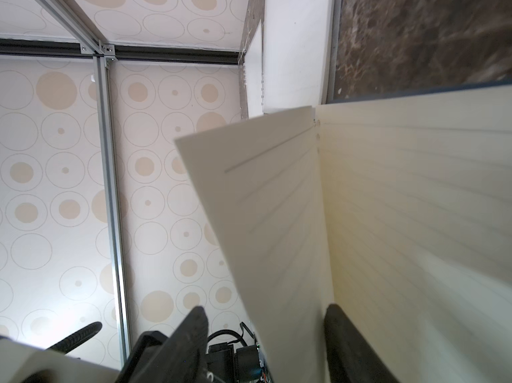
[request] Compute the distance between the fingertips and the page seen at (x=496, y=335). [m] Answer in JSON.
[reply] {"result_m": 0.078}
